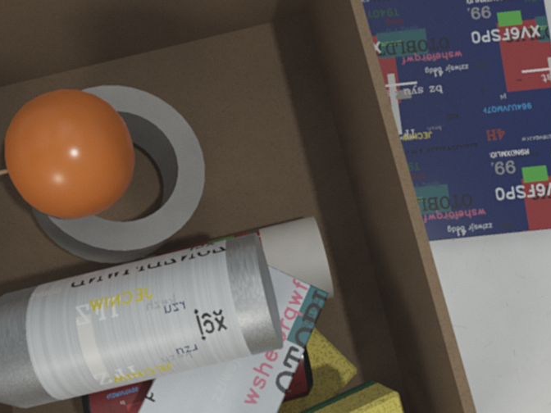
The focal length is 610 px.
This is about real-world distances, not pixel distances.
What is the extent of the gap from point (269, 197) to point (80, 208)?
174 millimetres

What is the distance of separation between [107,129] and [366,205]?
185mm

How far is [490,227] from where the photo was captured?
45.8 cm

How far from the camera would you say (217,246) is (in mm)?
304

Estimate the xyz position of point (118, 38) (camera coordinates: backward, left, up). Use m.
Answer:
(-0.457, 0.118, 0.127)

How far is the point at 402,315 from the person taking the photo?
15.36 inches

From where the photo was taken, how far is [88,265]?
1.540ft

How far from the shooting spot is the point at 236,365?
333 mm

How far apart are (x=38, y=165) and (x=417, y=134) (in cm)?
28.0

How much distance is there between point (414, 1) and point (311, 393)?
31.1 centimetres

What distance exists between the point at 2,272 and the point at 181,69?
21.2cm

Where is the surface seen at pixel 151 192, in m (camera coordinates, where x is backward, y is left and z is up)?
(-0.476, 0.097, 0.011)

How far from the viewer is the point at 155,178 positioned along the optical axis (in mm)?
478

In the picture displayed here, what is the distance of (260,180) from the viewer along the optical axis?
18.76 inches

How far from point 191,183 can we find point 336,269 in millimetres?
133

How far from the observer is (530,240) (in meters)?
0.47

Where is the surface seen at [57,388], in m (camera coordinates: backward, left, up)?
(-0.296, 0.106, -0.089)

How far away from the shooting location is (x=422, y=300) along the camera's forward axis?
12.62 inches
